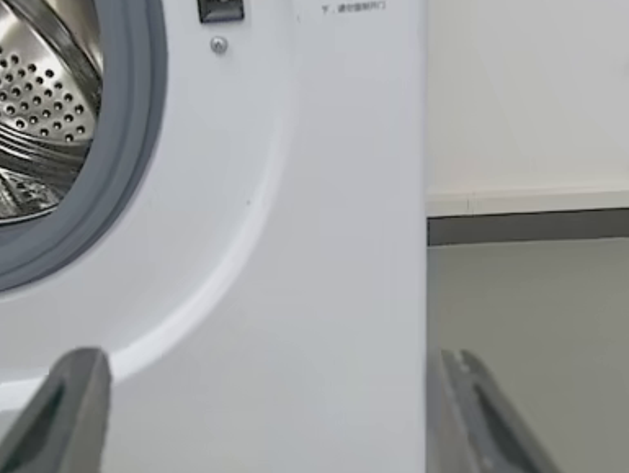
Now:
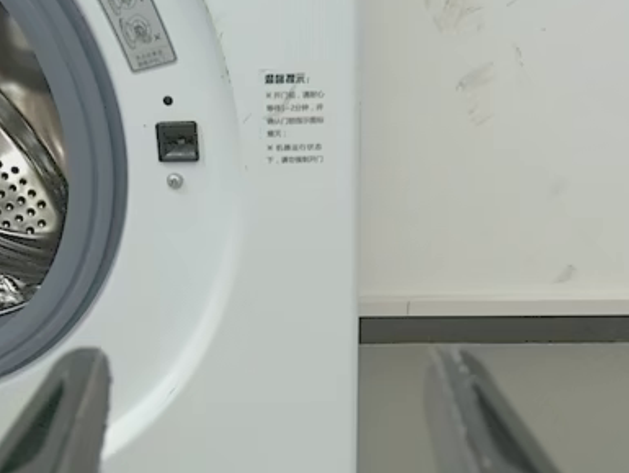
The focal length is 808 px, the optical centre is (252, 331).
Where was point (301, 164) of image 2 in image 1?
[360, 13]
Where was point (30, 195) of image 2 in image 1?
[66, 100]
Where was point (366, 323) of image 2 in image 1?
[430, 219]
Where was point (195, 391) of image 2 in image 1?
[250, 282]
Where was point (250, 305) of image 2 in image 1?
[307, 182]
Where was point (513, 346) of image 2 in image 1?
[585, 242]
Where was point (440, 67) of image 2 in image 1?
out of view
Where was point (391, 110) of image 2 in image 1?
out of view
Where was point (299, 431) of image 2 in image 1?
[363, 321]
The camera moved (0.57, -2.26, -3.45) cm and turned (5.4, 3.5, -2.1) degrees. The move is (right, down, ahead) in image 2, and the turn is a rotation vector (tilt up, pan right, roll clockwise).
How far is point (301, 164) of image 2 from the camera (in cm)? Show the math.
Match in image 1: (360, 13)
Lens distortion: small
Without the rotation = (360, 13) rotated by (-5.4, -3.5, 2.1) degrees = (317, 103)
Shift in y = 103 - 164 = -61 px
Pixels from centre = 103 - 331 = -228 px
Depth = (focal length × move down - pixels from centre × move ahead) / shift = (808 × (-2.26) - (-228) × (-3.45)) / (-61) = (-1826.08 - 786.6) / (-61) = -2612.68 / (-61) = 42.8 cm
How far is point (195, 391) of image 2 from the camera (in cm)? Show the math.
Match in image 1: (250, 282)
Lens distortion: small
Without the rotation = (250, 282) rotated by (-5.4, -3.5, 2.1) degrees = (201, 357)
Shift in y = 357 - 391 = -34 px
Pixels from centre = 357 - 331 = 26 px
Depth = (focal length × move down - pixels from centre × move ahead) / shift = (808 × (-2.26) - 26 × (-3.45)) / (-34) = (-1826.08 - (-89.7)) / (-34) = -1736.38 / (-34) = 51.1 cm
